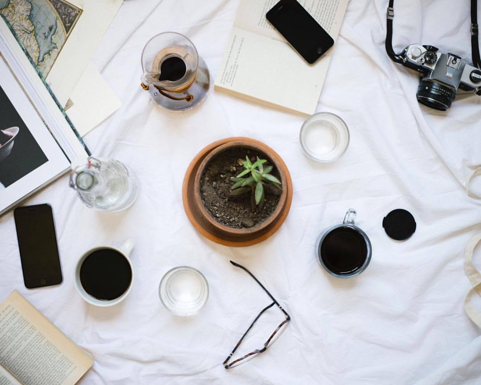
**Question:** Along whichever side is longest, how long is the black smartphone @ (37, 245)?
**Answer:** The length of the black smartphone @ (37, 245) is about 13.4 cm.

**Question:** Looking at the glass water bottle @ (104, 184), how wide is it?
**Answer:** Side to side, the width of the glass water bottle @ (104, 184) is about 8.2 cm.

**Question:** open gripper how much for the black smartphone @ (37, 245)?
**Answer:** To grasp the black smartphone @ (37, 245), the gripper must open about 6.1 cm.

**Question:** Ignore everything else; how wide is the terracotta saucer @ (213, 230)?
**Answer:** From the image, the width of the terracotta saucer @ (213, 230) is estimated at 17.5 cm.

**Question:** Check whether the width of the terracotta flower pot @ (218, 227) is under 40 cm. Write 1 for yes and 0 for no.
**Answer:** 1

